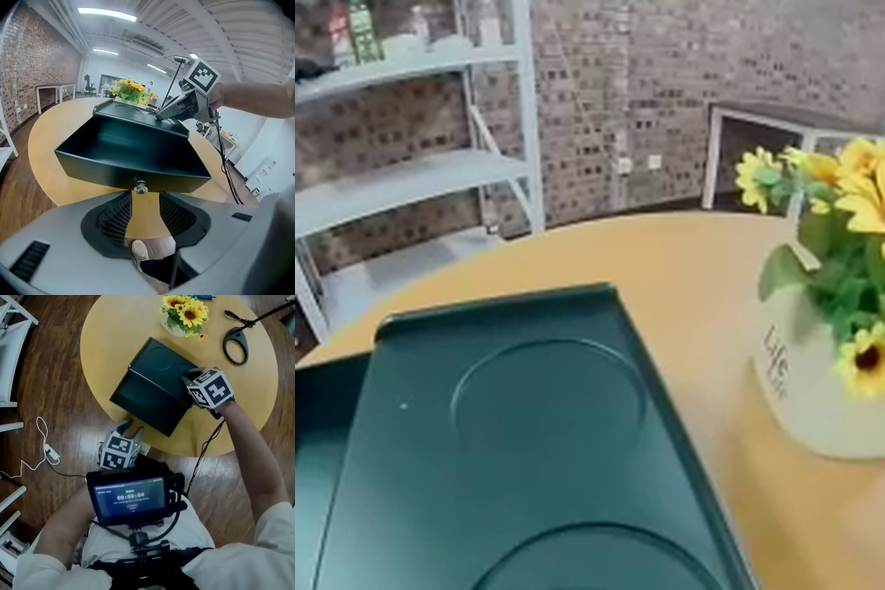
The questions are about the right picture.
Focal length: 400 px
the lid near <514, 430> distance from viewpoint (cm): 13.8
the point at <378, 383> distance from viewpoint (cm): 16.2
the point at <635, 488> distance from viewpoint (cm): 11.6
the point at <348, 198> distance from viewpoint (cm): 131.8
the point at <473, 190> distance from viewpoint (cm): 205.4
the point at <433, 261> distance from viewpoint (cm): 179.5
